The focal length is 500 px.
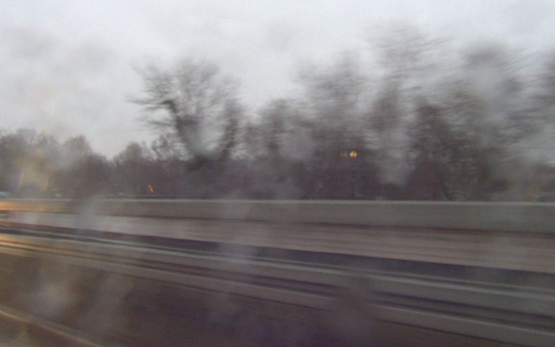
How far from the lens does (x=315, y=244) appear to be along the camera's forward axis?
415 cm

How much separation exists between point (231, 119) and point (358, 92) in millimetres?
10042

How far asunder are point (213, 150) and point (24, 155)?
132 feet

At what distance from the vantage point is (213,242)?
13553 mm

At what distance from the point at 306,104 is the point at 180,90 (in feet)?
35.0

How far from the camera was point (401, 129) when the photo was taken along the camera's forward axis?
80.1 feet

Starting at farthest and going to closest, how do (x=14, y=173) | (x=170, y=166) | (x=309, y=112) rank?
(x=14, y=173), (x=170, y=166), (x=309, y=112)

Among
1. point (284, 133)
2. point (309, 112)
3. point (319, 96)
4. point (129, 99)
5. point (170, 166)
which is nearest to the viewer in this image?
point (319, 96)

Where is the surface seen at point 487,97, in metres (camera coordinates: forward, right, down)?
(21.73, 8.92, -3.14)

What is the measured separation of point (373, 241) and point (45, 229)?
6771 millimetres

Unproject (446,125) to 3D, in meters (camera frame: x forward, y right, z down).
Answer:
(22.60, 7.48, -2.08)

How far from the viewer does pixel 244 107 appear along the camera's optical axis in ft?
112

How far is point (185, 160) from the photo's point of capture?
32.0 metres

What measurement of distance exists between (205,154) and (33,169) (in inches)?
1667

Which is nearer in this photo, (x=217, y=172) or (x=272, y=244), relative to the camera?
(x=272, y=244)

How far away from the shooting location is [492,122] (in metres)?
21.7

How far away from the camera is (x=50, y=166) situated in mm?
62901

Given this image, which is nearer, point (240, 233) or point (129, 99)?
point (240, 233)

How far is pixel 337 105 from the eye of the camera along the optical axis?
22771mm

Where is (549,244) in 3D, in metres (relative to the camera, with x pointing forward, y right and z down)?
(3.06, 1.64, 0.42)

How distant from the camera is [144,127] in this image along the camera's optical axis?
30.3 meters

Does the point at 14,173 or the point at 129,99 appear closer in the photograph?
the point at 129,99

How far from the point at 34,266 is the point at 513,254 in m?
8.81
